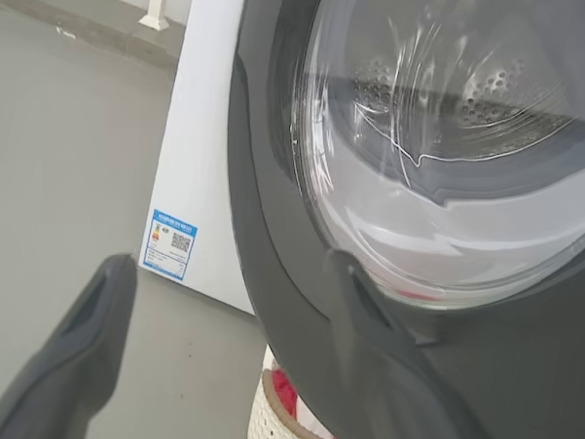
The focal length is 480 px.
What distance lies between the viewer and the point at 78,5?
1.24m

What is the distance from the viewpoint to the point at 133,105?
3.771 ft

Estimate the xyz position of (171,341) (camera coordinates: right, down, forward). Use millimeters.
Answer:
(-179, 184, 692)

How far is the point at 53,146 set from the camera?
950 mm

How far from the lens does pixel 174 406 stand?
61.4cm

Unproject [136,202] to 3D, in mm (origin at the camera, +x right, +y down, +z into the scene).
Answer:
(-306, -32, 908)

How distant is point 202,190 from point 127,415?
309 mm

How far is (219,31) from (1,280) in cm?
48.7

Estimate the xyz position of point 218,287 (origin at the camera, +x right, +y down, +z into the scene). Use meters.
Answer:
(-0.113, 0.106, 0.724)

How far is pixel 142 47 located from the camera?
1.22 metres

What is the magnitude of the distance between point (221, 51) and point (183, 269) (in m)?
0.34

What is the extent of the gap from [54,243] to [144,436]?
0.37 metres

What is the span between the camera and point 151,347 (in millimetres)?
671

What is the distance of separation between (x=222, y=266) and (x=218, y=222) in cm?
7.7

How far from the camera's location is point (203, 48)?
0.54m

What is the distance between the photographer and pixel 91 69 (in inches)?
47.87

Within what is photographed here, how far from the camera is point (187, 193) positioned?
64.6 cm
